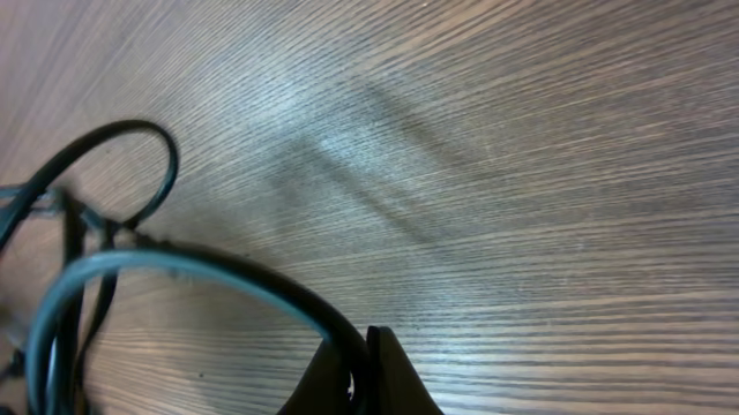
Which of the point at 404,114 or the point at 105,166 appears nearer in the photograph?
the point at 404,114

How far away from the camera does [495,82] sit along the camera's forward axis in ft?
0.50

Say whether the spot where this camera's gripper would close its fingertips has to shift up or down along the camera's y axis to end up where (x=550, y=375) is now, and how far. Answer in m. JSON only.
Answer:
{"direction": "down", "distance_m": 0.043}

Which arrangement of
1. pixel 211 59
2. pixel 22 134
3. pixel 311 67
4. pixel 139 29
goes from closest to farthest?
1. pixel 311 67
2. pixel 211 59
3. pixel 139 29
4. pixel 22 134

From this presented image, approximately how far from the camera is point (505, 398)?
0.18 meters

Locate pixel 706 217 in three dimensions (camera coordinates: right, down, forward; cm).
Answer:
(11.9, 0.4, 13.0)

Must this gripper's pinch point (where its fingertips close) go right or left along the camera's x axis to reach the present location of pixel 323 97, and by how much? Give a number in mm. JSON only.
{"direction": "left", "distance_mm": 22}

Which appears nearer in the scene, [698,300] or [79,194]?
[698,300]

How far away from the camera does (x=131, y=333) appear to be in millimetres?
365

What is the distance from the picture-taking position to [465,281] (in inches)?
7.12

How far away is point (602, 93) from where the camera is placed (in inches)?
5.36

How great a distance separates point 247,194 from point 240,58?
8.2cm

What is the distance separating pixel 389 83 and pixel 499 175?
0.217 ft

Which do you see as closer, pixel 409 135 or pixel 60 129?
pixel 409 135

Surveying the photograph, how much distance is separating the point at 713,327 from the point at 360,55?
0.592 ft

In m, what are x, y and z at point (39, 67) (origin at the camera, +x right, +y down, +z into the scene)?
(-0.302, -0.129, 0.344)

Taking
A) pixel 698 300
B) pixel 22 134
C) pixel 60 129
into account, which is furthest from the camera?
pixel 22 134

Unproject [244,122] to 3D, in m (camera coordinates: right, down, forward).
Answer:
(-0.074, -0.051, 0.228)

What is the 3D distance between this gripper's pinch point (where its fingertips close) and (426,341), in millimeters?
117

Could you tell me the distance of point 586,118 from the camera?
14.1 cm

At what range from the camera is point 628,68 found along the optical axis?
13.1cm

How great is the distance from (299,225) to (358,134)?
0.07 m

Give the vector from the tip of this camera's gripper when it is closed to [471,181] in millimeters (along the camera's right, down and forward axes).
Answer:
(48, -46, 73)

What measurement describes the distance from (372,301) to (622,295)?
4.70 inches

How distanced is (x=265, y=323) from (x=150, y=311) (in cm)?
14.7

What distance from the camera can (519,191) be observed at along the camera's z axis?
159 mm

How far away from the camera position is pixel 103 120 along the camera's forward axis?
309 millimetres
